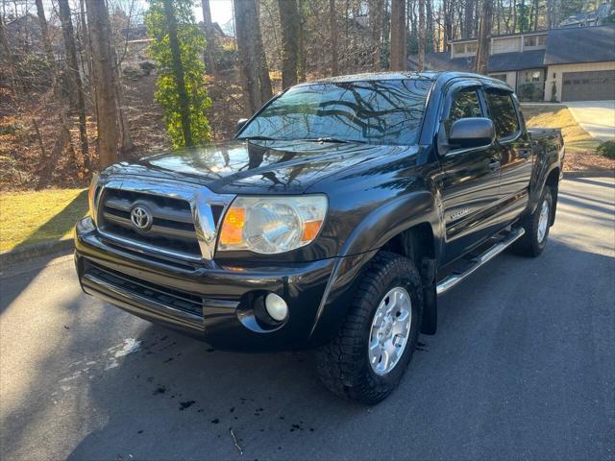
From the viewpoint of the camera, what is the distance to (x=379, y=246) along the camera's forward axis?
275 cm

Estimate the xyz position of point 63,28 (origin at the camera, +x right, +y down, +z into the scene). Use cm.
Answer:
(-925, -768, 1914)

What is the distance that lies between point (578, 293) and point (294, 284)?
11.6 feet

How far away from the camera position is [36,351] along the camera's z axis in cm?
369

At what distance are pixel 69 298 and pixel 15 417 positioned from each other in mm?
1915

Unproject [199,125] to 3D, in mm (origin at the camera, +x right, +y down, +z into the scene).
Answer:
(-2800, -2725, 13062)

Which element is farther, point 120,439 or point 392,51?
point 392,51

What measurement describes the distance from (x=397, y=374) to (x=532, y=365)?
1.05 meters

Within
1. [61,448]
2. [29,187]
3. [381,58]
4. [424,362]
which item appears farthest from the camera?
[381,58]

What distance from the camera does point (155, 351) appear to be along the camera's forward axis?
3641 millimetres

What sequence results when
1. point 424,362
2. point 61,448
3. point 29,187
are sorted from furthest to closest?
point 29,187
point 424,362
point 61,448

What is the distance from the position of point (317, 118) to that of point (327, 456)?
248 cm

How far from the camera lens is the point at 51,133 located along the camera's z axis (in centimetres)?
2031

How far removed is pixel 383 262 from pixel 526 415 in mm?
1202

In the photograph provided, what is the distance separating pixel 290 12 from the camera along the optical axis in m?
14.4

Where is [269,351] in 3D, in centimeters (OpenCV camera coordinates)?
(-19, 61, 256)

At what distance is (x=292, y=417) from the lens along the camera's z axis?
286cm

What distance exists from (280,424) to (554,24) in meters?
76.8

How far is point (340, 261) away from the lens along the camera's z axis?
2.54 m

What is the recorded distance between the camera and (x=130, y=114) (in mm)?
26344

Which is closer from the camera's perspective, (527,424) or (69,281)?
(527,424)

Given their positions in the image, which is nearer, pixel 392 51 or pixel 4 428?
pixel 4 428

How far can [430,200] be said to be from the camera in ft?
10.6
